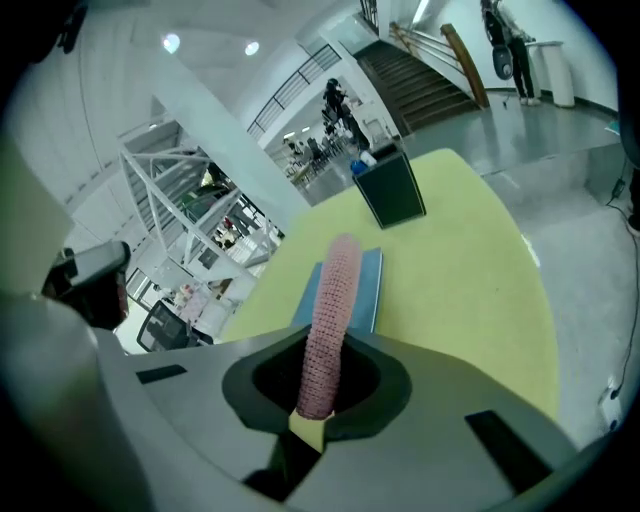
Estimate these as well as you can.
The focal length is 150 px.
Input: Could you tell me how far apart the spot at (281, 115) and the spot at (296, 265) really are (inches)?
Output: My estimate is 272.1 inches.
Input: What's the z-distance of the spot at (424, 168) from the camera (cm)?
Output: That's 29.8 centimetres.
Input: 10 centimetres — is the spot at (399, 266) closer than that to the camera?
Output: No.
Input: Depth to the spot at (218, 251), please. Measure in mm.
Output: Maybe 846 millimetres.
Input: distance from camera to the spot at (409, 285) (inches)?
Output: The spot at (409, 285) sits about 6.6 inches away.
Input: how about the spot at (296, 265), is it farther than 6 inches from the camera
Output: Yes.
